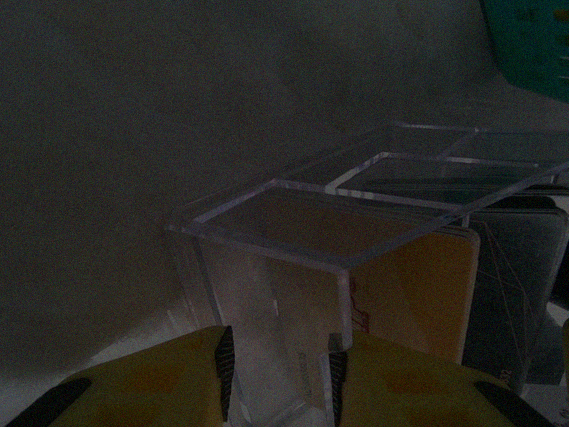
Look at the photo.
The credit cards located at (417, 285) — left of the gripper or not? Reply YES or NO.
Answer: NO
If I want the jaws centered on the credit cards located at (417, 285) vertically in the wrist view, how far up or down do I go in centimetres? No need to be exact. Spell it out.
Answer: two centimetres up
